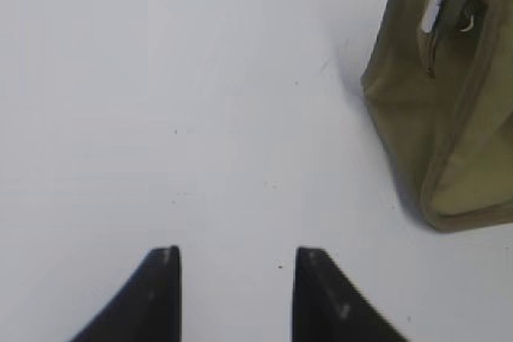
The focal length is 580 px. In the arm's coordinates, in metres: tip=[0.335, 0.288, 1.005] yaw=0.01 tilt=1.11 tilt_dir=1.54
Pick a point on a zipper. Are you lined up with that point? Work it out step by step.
Zipper: at (438, 1)
Going straight down, the gripper lands: below the image
Error right in the image ~ 0.134 m
Error up in the image ~ 0.254 m
Image right, in the arm's axes = (cos(yaw), sin(yaw)) = (cos(0.01), sin(0.01)) = (1.000, 0.010)
Image up, in the arm's axes = (-sin(yaw), cos(yaw)) = (-0.010, 1.000)
Move = error right * image right + error up * image up = 0.134 * (1.000, 0.010) + 0.254 * (-0.010, 1.000) = (0.131, 0.255) m
New position = tip + move = (0.335, 0.288) + (0.131, 0.255) = (0.466, 0.543) m
Length of the move = sqrt(0.131**2 + 0.255**2) = 0.287 m
Lined up (within 0.02 m)? 0.287 >= 0.02, so no
